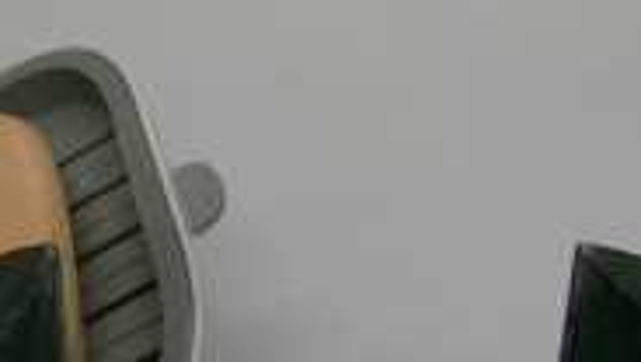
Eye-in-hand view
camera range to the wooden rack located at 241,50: Not visible.
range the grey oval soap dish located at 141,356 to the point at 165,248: 2.4cm.
